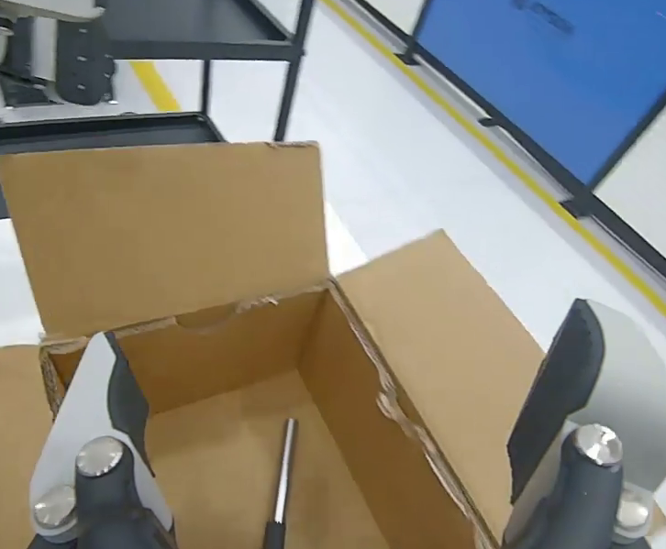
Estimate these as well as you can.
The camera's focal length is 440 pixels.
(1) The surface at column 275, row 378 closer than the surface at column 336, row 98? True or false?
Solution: True
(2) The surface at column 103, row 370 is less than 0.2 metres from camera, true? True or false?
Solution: True
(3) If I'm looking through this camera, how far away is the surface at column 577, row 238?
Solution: I'd say 1.99 metres.
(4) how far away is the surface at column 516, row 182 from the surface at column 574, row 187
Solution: That's roughly 0.33 metres.
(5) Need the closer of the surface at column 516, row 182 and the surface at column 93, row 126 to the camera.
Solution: I'd say the surface at column 93, row 126.
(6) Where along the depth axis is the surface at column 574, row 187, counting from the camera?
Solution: Close to 2.21 metres.
